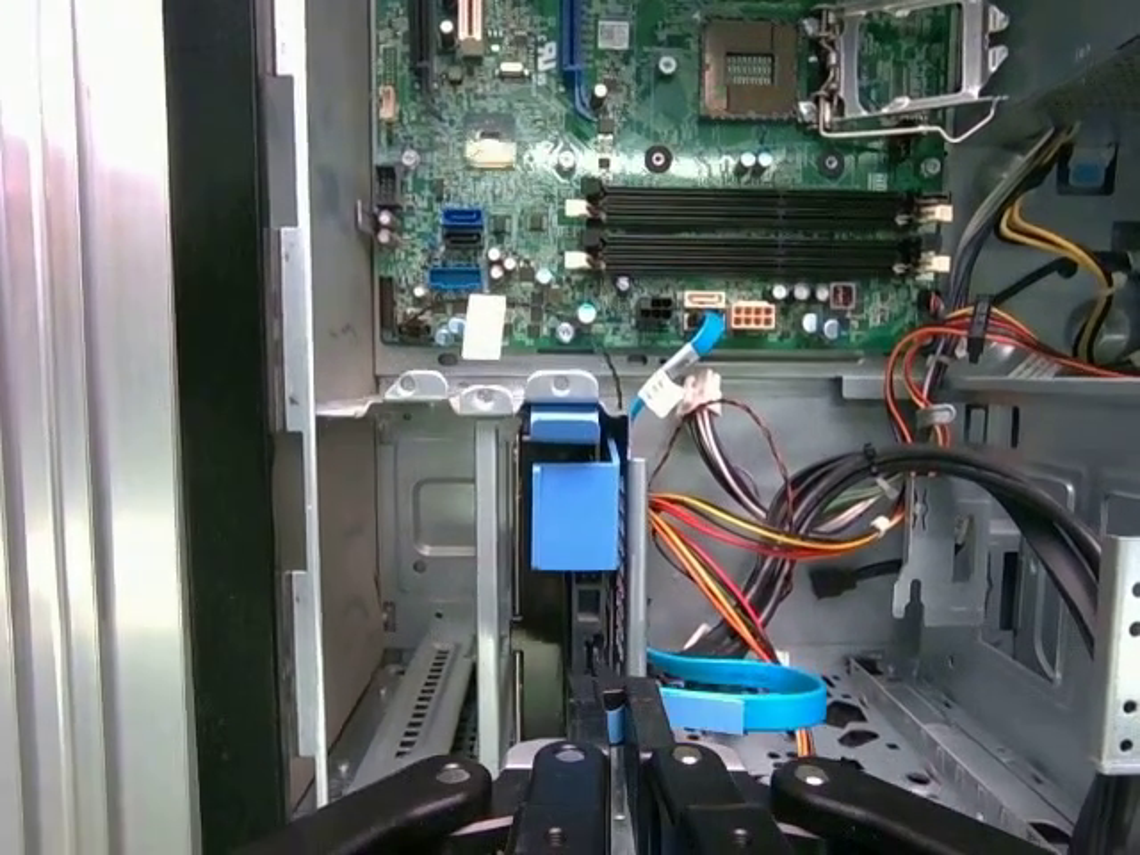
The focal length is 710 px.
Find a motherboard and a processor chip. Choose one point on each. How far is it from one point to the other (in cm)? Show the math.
Motherboard: at (611, 164), depth ≈ 29.8 cm
Processor chip: at (750, 81), depth ≈ 29.6 cm
Difference across the image ≈ 6.8 cm
Depth difference = 29.8 − 29.6 = 0.2 cm
Straight-line distance = √(difference across the image² + depth difference²) = √(6.8² + 0.2²) = 6.8 cm
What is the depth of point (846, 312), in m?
0.307
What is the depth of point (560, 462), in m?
0.169
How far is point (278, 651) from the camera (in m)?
0.155
